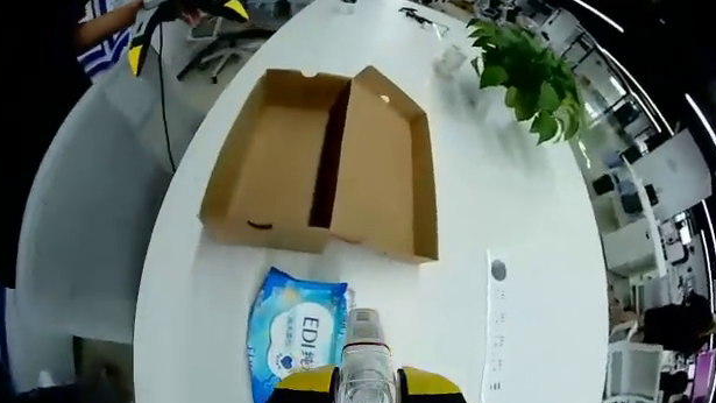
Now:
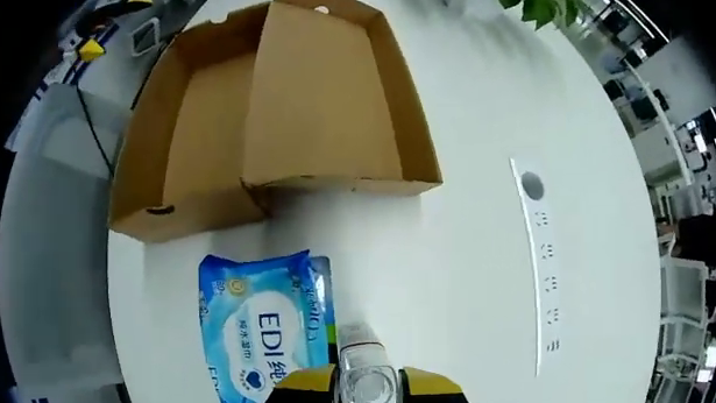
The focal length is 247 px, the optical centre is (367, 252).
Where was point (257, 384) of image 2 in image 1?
[288, 366]
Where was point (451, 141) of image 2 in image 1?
[449, 229]
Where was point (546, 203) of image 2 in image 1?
[506, 284]
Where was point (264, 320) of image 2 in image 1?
[307, 322]
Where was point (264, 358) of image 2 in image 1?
[300, 347]
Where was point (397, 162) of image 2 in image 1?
[411, 238]
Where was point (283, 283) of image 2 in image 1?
[326, 300]
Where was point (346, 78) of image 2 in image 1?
[393, 169]
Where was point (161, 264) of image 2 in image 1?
[215, 258]
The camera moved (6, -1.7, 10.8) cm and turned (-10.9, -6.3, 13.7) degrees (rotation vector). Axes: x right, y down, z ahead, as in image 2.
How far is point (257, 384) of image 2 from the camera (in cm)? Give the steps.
In image 1: (288, 366)
Lens distortion: too large to triangulate
Depth by eye: about 17.5 cm
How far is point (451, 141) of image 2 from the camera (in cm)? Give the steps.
In image 1: (449, 229)
Lens distortion: too large to triangulate
Depth by eye: about 25.7 cm
